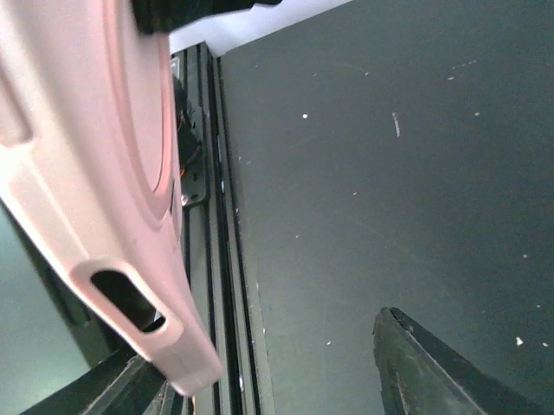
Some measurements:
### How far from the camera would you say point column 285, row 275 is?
38.3 centimeters

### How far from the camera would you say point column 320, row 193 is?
42.3 centimeters

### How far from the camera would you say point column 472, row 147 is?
38.9 centimeters

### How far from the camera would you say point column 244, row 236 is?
42.8 centimeters

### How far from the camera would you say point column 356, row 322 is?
33.3 centimeters

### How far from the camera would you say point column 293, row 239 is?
40.2 centimeters

